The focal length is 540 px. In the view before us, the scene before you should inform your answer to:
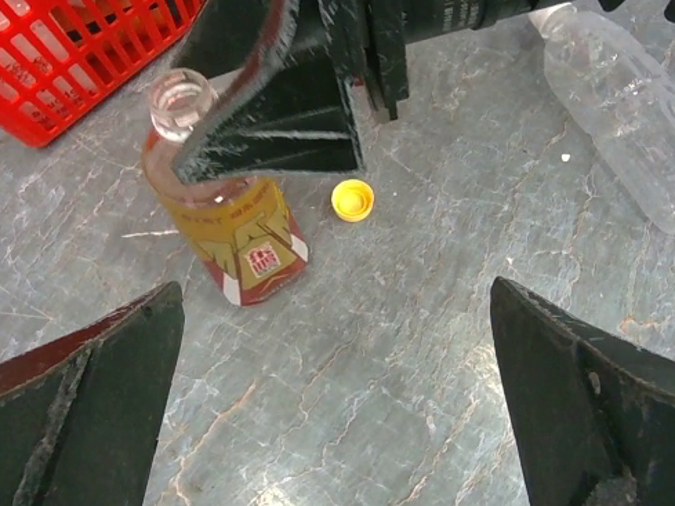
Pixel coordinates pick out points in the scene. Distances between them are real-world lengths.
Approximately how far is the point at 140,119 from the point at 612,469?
0.433 meters

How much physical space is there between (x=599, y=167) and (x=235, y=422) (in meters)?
0.325

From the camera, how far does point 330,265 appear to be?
1.284 ft

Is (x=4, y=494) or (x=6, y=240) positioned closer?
(x=4, y=494)

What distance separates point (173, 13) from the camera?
430 millimetres

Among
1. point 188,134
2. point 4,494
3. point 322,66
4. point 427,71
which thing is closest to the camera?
point 4,494

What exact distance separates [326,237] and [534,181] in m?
0.164

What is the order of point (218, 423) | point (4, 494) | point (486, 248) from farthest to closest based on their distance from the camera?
point (486, 248)
point (218, 423)
point (4, 494)

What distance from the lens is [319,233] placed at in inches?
15.73

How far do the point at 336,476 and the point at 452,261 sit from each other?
164mm

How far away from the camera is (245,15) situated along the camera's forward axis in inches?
9.32

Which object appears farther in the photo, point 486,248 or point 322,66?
point 486,248

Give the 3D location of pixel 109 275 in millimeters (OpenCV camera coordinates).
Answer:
(-166, 16, 395)

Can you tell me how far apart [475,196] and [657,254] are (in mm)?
136

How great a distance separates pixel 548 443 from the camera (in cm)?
10.8

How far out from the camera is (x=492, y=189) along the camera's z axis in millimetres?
406

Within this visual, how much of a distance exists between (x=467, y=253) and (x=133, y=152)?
0.271 metres

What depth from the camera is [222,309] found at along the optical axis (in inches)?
15.12

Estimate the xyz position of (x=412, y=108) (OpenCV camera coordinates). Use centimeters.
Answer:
(6.0, -11.7, 43.1)

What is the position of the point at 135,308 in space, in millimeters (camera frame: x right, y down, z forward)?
(-46, 12, 123)

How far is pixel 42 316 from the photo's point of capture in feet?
1.270

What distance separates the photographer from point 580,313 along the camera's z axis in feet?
1.224

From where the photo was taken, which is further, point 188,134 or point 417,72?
point 417,72
